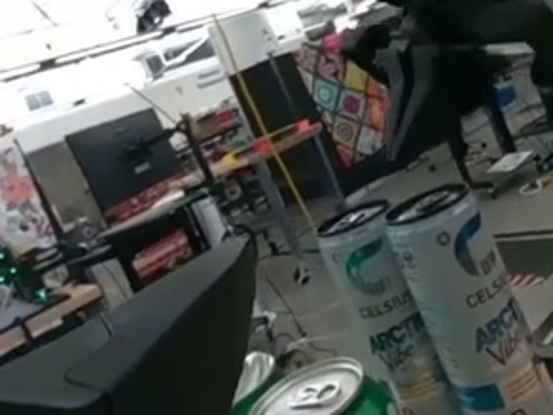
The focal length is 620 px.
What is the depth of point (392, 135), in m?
0.399
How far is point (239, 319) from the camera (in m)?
0.094
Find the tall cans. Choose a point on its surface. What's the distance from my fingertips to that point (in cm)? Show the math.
Where the fingertips would meet: pixel (418, 266), depth ≈ 11.0 cm
Tall cans: pixel (461, 324), depth ≈ 33.1 cm
Ahead = object depth − fingertip depth = 33.1 − 11.0 = 22.1 cm
Right of the fingertips ≈ 4.4 cm
Down from the fingertips ≈ 7.0 cm
Distance = √(ahead² + right² + down²) = √(22.1² + 4.4² + 7.0²) = 23.6 cm
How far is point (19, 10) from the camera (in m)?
4.392
